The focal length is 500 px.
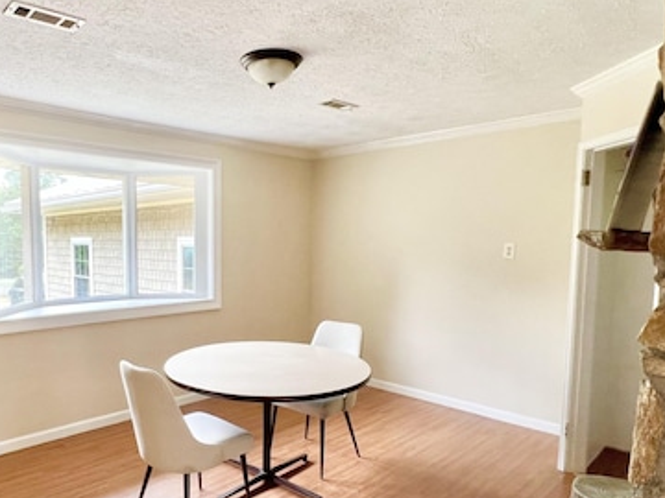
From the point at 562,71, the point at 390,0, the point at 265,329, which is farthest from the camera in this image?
the point at 265,329

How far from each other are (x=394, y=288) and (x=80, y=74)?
3.11 metres

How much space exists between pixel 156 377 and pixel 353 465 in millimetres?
1635

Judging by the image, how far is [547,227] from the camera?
3871mm

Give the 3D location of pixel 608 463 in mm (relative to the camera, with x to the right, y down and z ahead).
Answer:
(1686, 1378, 3406)

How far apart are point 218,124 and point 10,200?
5.21ft

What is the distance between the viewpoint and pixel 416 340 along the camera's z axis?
4.50m

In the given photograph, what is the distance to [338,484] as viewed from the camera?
281cm

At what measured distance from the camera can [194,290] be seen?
424cm

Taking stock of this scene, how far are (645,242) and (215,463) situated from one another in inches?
69.8

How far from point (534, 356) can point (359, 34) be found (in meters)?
2.77

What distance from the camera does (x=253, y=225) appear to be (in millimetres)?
4523

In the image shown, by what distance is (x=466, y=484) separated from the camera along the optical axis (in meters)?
2.97

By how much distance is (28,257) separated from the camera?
3165mm

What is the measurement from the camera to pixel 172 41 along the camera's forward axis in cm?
213

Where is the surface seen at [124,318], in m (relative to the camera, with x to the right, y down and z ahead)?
(-1.59, 0.53, 3.51)

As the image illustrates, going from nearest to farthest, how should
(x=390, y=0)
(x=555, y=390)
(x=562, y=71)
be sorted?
(x=390, y=0) < (x=562, y=71) < (x=555, y=390)

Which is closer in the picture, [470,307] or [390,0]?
[390,0]

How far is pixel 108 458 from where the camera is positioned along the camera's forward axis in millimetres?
2864

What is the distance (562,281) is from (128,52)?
3.19 meters

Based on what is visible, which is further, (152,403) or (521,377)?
(521,377)

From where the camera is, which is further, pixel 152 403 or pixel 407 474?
pixel 407 474

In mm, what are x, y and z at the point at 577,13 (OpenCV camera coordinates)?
(881, -872, 2165)
